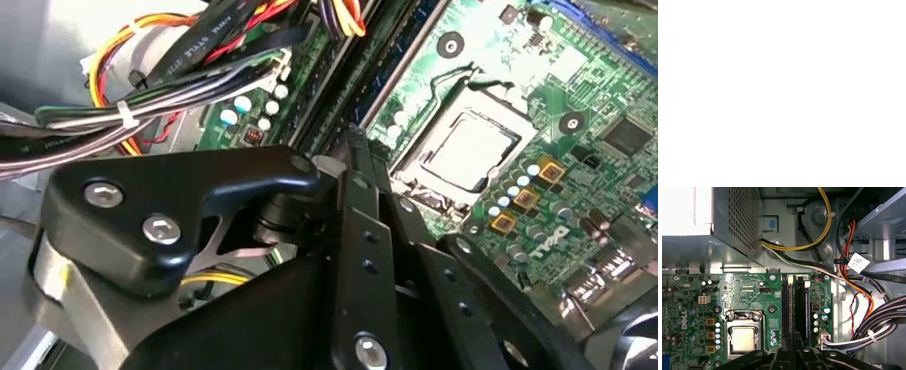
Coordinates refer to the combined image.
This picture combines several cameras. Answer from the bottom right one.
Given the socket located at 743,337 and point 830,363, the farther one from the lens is the socket located at 743,337.
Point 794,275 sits 20.0 cm from the camera.
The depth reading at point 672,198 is 6.4 cm.
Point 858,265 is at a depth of 12.6 cm.
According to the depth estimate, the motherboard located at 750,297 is 20.5 cm from the camera.
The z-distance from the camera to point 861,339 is 14.2 cm.
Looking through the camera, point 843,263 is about 17.0 cm away.
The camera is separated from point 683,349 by 20.5 cm.
